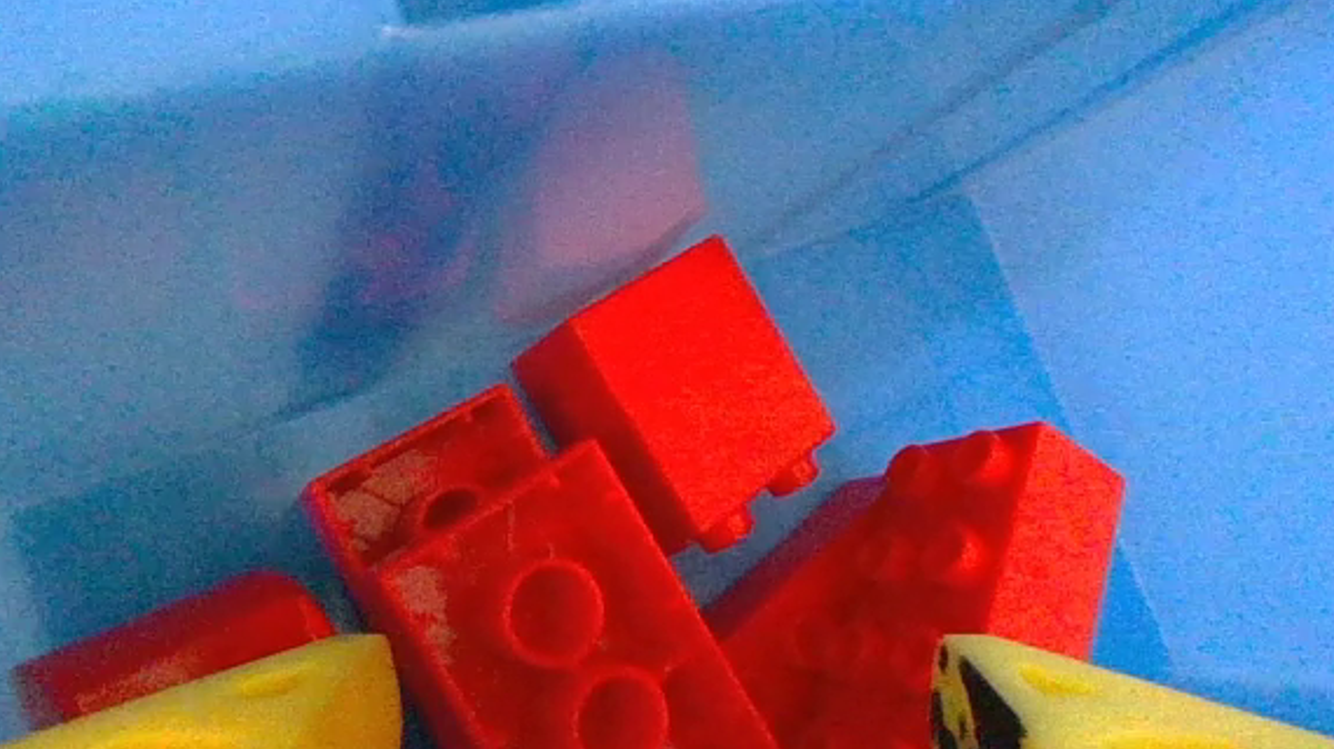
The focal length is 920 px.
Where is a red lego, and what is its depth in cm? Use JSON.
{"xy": [675, 370], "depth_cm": 13.9}
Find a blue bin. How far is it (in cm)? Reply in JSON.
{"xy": [815, 38], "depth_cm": 8.3}
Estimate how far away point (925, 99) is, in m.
0.123
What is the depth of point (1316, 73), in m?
0.161
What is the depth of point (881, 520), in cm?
15.2
